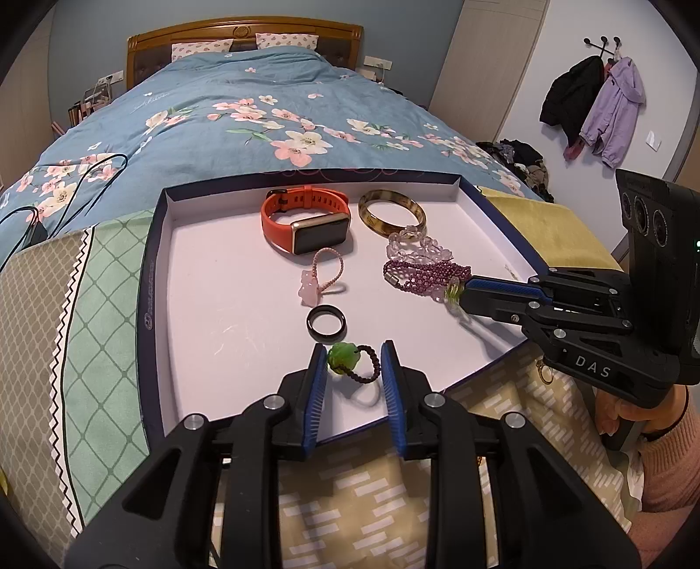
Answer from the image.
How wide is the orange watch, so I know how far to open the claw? 2.4 inches
